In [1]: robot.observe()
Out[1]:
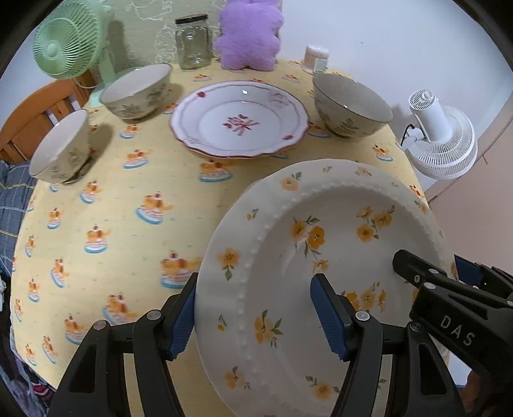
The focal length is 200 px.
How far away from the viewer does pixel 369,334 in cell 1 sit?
56 millimetres.
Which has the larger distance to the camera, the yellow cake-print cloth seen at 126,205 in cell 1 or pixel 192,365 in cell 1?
The yellow cake-print cloth seen at 126,205 in cell 1 is deeper.
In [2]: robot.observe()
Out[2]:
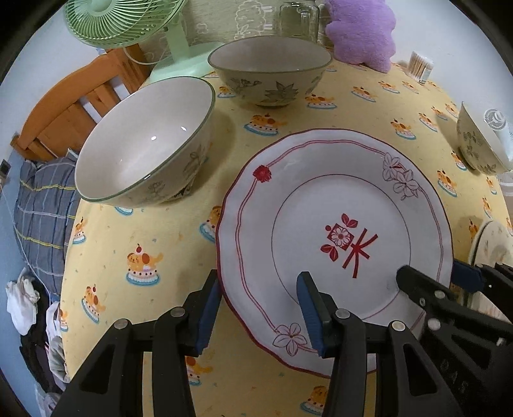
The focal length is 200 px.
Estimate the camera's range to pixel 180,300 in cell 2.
132 millimetres, roughly.
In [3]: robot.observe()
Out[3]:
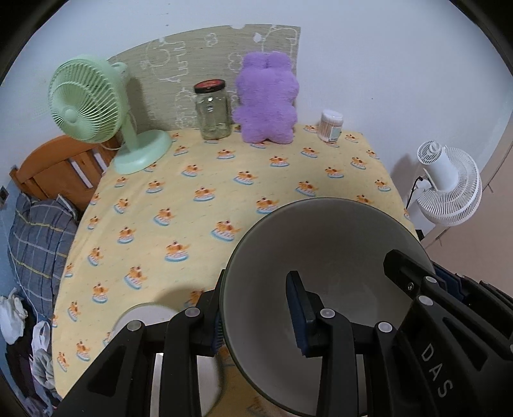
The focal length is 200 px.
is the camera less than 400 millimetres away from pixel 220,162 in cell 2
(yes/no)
Yes
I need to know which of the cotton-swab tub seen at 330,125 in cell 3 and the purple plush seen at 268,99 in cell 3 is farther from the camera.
the cotton-swab tub
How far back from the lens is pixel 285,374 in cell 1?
84 millimetres or so.
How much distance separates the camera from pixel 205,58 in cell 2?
235 millimetres from the camera.
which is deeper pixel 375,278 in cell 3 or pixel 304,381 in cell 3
I think pixel 375,278 in cell 3.
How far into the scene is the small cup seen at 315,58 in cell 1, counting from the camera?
338 millimetres or so.
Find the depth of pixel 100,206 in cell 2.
Roughly 167 millimetres.
